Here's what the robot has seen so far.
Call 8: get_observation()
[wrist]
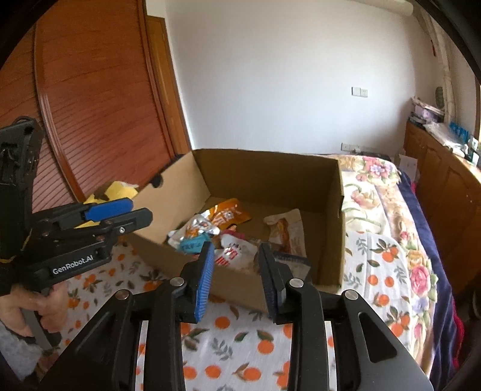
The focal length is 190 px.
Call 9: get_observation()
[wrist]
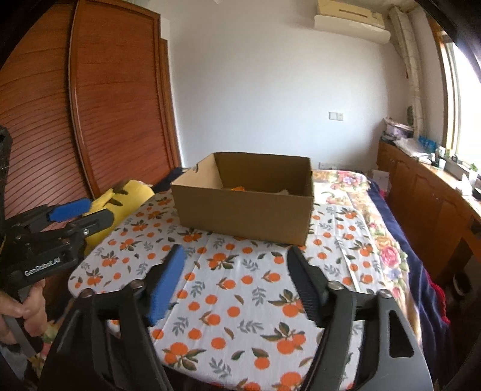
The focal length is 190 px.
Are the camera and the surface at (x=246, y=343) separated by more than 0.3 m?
nope
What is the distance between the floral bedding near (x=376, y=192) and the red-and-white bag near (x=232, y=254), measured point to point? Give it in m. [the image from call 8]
about 0.871 m
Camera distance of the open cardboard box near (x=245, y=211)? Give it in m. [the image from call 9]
about 0.362 m
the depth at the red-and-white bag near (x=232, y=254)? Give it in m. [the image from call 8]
about 0.265 m
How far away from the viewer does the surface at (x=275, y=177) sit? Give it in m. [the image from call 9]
about 0.547 m
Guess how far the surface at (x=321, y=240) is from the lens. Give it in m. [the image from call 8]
about 0.292 m
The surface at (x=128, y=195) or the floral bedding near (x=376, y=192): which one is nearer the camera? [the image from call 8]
the surface at (x=128, y=195)
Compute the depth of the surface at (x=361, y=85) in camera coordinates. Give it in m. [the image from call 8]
about 1.198 m
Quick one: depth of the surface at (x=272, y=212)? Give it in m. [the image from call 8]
about 0.374 m
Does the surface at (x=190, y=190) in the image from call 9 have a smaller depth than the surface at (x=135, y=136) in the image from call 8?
yep
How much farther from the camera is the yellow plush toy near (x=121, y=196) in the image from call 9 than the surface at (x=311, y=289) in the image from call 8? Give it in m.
0.620 m
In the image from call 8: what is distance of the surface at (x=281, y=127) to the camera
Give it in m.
about 1.794 m
